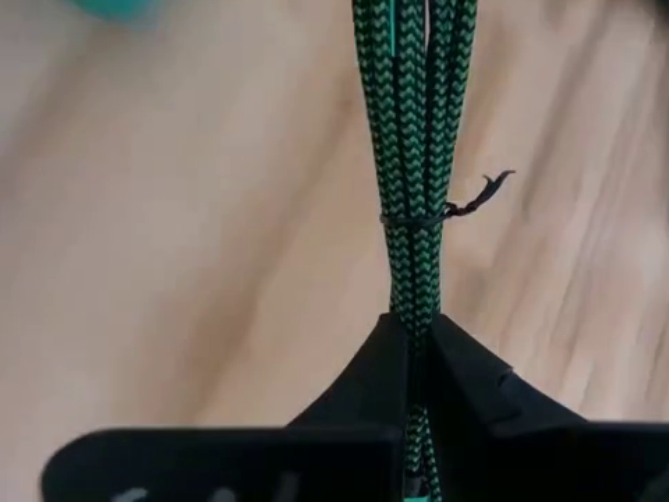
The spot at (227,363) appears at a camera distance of 24.4 centimeters.
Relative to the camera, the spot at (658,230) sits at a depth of 37.1 centimeters.
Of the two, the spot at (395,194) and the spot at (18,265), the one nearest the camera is the spot at (395,194).
